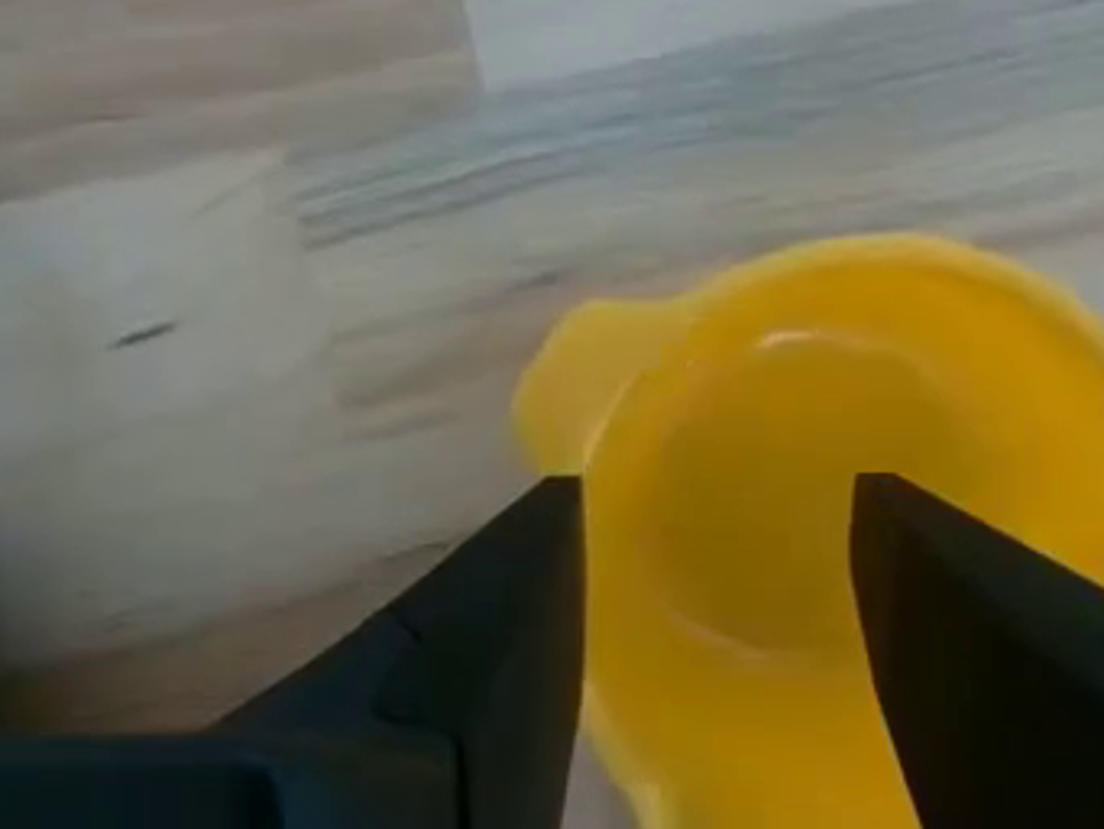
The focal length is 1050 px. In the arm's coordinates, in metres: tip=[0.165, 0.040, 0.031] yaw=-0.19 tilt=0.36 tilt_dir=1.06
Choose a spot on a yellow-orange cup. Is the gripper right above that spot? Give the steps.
Yellow-orange cup: pixel (765, 493)
Where the gripper would land: (668, 486)
Offset right in the picture ≈ 0.012 m
Offset up in the picture ≈ -0.001 m
Picture right, in the arm's axes = (cos(yaw), sin(yaw)) = (cos(-0.19), sin(-0.19)) = (0.982, -0.189)
Picture up, in the arm's axes = (-sin(yaw), cos(yaw)) = (0.189, 0.982)
Move = offset right × picture right + offset up × picture up = 0.012 × (0.982, -0.189) + (-0.001) × (0.189, 0.982) = (0.012, -0.003) m
Target = tip + move = (0.165, 0.040) + (0.012, -0.003) = (0.177, 0.037) m
Distance to move = √(0.012² + (-0.003)²) = 0.012 m
Lined up (within 0.02 m)? 0.012 < 0.02, so yes
